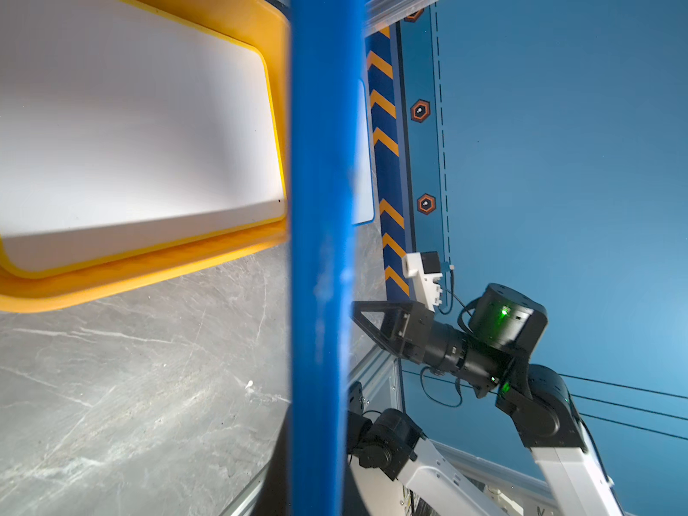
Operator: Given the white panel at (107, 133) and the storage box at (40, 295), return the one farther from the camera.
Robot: The white panel.
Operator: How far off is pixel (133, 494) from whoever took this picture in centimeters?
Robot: 25.8 centimeters.
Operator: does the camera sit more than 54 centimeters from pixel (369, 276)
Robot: Yes.
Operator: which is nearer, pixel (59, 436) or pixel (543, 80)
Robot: Pixel (59, 436).
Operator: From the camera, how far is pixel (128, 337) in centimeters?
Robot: 25.2 centimeters.
